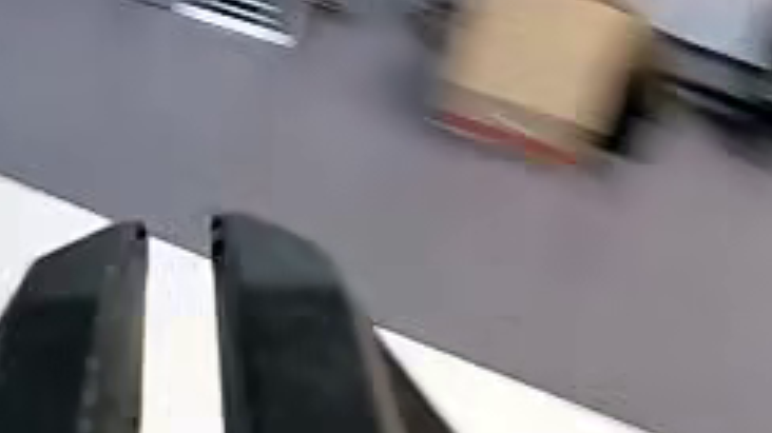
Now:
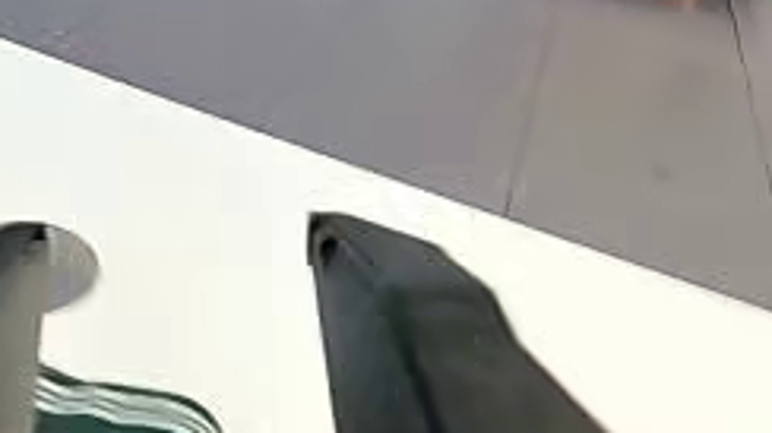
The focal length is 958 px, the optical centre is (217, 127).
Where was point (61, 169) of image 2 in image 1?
hidden
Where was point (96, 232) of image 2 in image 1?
hidden
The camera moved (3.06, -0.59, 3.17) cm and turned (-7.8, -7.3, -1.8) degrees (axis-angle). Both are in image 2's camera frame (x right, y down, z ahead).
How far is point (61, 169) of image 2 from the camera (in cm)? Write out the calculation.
In image 1: hidden, so can't triangulate
Depth ≈ 34.4 cm
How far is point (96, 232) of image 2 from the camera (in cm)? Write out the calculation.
In image 1: hidden, so can't triangulate
Depth ≈ 31.9 cm
